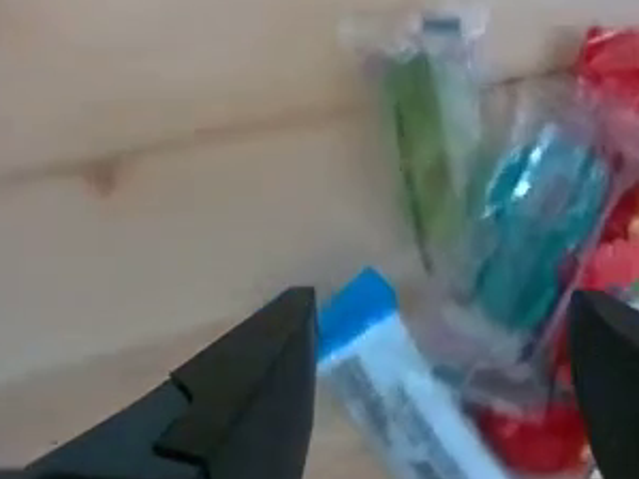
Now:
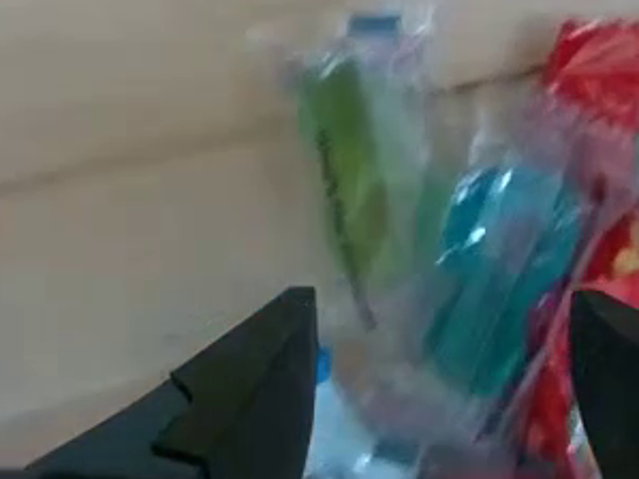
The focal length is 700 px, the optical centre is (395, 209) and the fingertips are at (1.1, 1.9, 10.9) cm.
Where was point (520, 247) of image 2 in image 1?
[552, 206]
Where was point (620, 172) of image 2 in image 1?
[634, 149]
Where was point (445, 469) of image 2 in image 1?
[489, 390]
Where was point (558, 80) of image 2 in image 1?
[584, 74]
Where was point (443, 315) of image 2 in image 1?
[489, 261]
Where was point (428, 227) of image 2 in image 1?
[478, 190]
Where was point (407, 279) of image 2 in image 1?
[461, 231]
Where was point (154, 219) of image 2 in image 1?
[261, 178]
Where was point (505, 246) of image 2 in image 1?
[540, 206]
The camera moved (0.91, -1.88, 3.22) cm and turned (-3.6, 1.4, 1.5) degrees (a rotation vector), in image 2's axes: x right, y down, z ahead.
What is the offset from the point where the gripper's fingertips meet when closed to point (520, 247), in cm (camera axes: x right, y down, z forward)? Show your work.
Same point in image 1: (552, 206)
Lens distortion: small
Without the rotation = (552, 206) rotated by (3.6, -1.4, -1.5) degrees = (534, 158)
Shift in y = 158 - 247 = -89 px
Pixels from centre = 158 - 209 = -51 px
Depth = (focal length × move down - pixels from centre × move ahead) / shift = (700 × (-1.88) - (-51) × 3.22) / (-89) = (-1316 - (-164.22)) / (-89) = -1151.78 / (-89) = 12.9 cm
Right of the camera = (x - centre x) × depth / focal length = (520 - 395) × 12.9 / 700 = 2.3 cm
Down from the camera = (y - centre y) × depth / focal length = (247 - 209) × 12.9 / 700 = 0.7 cm
Offset = (right, down, depth) - fingertips = (2.3, 0.7, 12.9) - (1.1, 1.9, 10.9) = (1.2, -1.2, 2.0) cm
If I closed now, would that point be between the fingertips? no
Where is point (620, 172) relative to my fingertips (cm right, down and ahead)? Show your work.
Same point in image 1: (634, 149)
Lens distortion: small
Without the rotation = (634, 149) rotated by (3.6, -1.4, -1.5) degrees = (615, 99)
Shift in y = 99 - 172 = -73 px
Pixels from centre = 99 - 209 = -110 px
Depth = (focal length × move down - pixels from centre × move ahead) / shift = (700 × (-1.88) - (-110) × 3.22) / (-73) = (-1316 - (-354.2)) / (-73) = -961.8 / (-73) = 13.2 cm
Right of the camera = (x - centre x) × depth / focal length = (620 - 395) × 13.2 / 700 = 4.2 cm
Down from the camera = (y - centre y) × depth / focal length = (172 - 209) × 13.2 / 700 = -0.7 cm
Offset = (right, down, depth) - fingertips = (4.2, -0.7, 13.2) - (1.1, 1.9, 10.9) = (3.1, -2.6, 2.3) cm
If I closed now, would that point be between the fingertips? no
